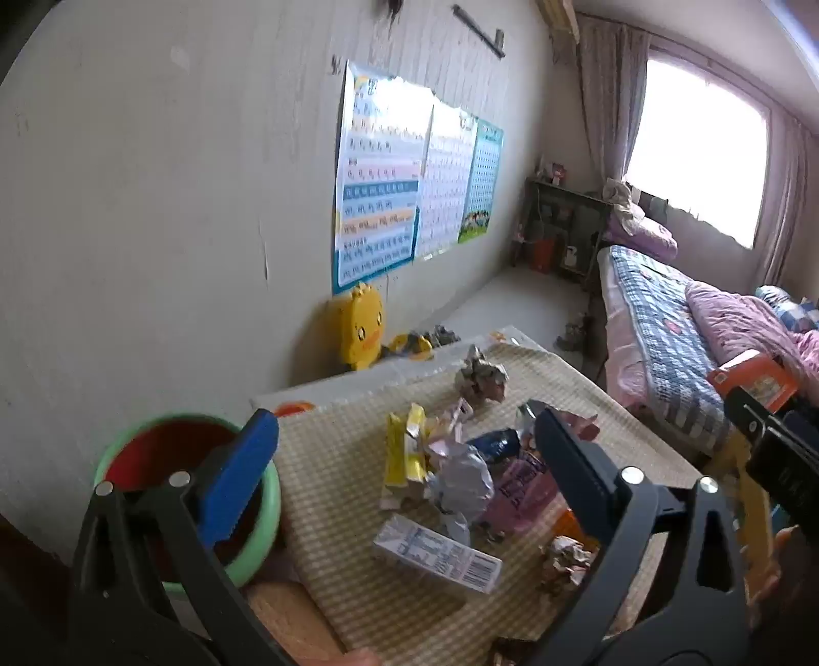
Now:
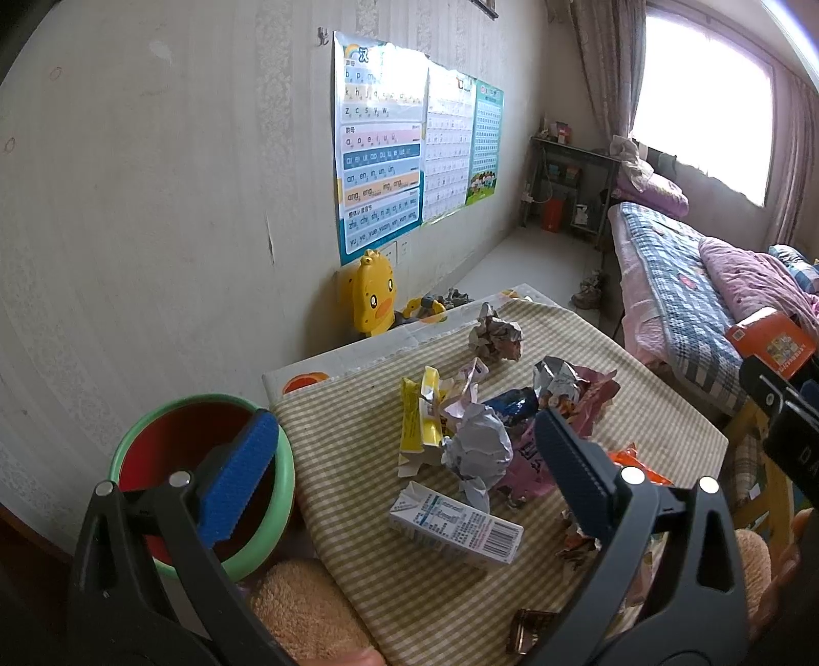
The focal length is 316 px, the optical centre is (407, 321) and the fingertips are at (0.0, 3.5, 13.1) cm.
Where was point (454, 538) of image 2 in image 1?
[435, 568]
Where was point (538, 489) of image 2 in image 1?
[517, 525]
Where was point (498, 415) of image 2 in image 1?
[480, 455]
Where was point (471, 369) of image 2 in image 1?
[456, 408]
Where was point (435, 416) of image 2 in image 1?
[419, 452]
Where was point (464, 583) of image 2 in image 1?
[443, 611]
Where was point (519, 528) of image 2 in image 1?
[498, 561]
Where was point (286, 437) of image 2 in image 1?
[272, 462]
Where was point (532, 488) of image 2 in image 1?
[511, 524]
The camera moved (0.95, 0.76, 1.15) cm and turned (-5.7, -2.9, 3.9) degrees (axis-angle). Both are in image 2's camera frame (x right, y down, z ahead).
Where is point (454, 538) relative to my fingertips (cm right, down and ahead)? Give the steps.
Match in image 1: (435, 568)
Lens distortion: too large to triangulate
Depth by eye ≈ 20.5 cm
Right of the camera ≈ 3.7 cm
Down from the camera ≈ 17.2 cm
From the fingertips = (right, down, depth) - fingertips = (3.7, 17.2, 20.5) - (0.0, 3.5, 13.1) = (3.7, 13.7, 7.4) cm
Would the fingertips close on that exact spot? no
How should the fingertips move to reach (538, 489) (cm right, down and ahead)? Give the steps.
Match in image 1: (517, 525)
Lens distortion: too large to triangulate
Depth by eye ≈ 24.9 cm
Right of the camera ≈ 12.3 cm
Down from the camera ≈ 15.8 cm
From the fingertips = (right, down, depth) - fingertips = (12.3, 15.8, 24.9) - (0.0, 3.5, 13.1) = (12.3, 12.3, 11.8) cm
Would the fingertips close on that exact spot? no
